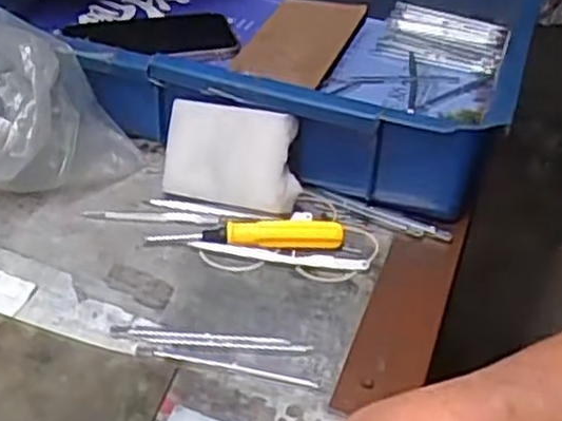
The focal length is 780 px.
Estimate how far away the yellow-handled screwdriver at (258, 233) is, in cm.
46.8
